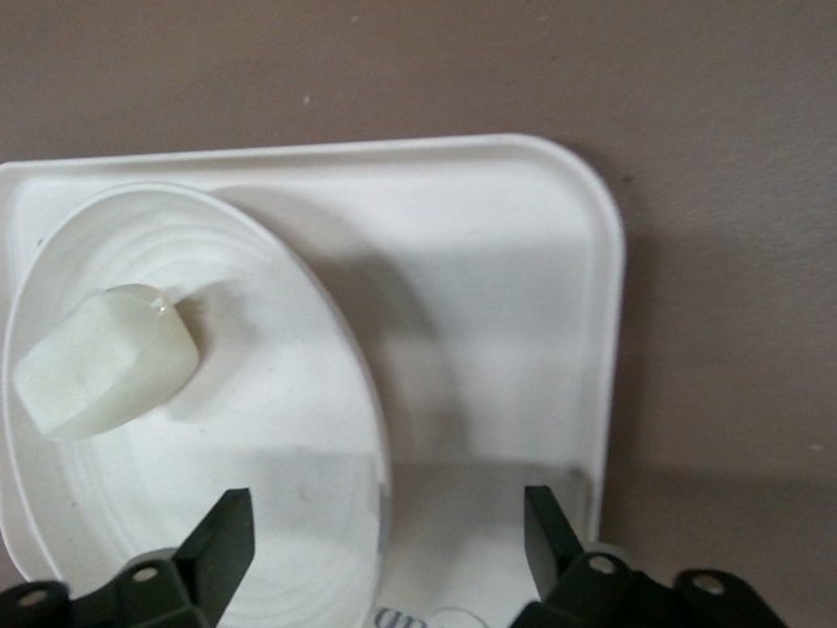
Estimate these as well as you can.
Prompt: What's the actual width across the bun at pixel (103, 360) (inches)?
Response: 1.7 inches

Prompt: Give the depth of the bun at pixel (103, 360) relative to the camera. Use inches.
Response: 6.6 inches

